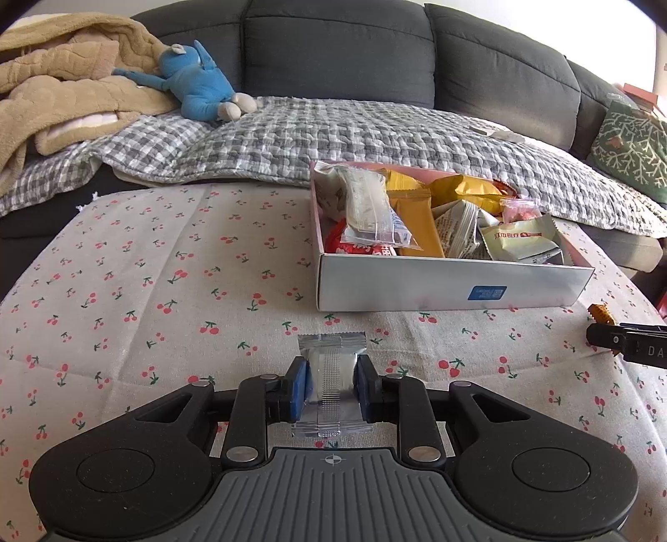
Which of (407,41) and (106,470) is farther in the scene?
(407,41)

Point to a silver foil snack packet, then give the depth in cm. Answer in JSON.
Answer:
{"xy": [332, 375], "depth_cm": 13.3}

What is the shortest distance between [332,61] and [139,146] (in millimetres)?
584

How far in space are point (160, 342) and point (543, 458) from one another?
211 mm

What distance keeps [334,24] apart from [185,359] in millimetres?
926

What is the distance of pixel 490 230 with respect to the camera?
0.242m

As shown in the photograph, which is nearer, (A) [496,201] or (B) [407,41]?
(A) [496,201]

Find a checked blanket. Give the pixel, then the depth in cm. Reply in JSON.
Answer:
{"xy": [333, 129], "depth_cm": 40.6}

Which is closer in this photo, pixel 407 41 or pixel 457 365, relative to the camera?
pixel 457 365

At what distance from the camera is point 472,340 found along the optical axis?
0.199m

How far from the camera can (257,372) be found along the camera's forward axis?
0.176m

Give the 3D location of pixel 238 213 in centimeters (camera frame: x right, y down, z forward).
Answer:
(-10.5, -8.2, 32.2)

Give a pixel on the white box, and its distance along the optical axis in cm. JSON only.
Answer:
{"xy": [417, 288], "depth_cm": 20.2}

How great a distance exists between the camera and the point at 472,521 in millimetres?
39

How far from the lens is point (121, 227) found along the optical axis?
0.288 m

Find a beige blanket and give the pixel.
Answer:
[62,100]

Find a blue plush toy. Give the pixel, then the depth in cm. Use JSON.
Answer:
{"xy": [199, 89], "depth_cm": 53.4}

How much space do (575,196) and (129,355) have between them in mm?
628

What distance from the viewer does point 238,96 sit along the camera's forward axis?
533 mm

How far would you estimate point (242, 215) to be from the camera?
1.045 ft

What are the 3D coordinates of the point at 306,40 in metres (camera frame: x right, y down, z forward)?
(-0.077, -0.683, 0.656)

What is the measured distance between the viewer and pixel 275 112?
1.809 ft
